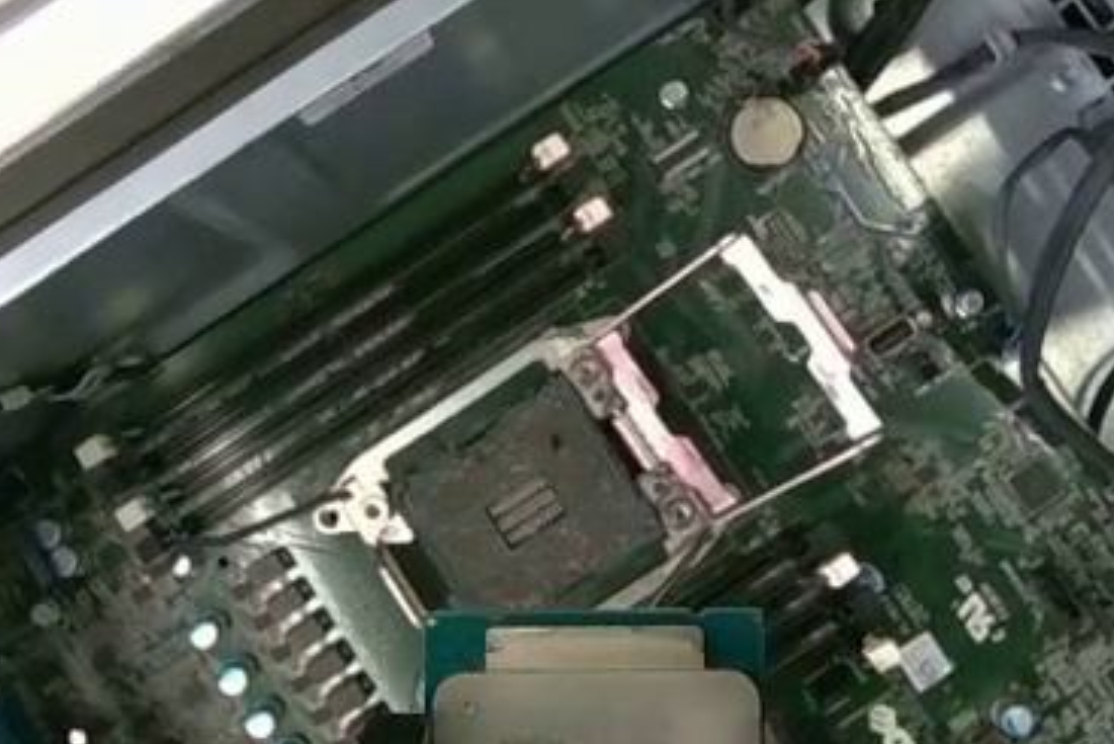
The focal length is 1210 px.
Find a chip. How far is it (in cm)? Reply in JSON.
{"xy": [523, 508], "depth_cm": 33.1}
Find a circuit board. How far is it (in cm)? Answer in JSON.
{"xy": [997, 681], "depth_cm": 32.9}
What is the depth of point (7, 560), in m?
0.337
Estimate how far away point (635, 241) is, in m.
0.339
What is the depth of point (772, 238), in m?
0.339
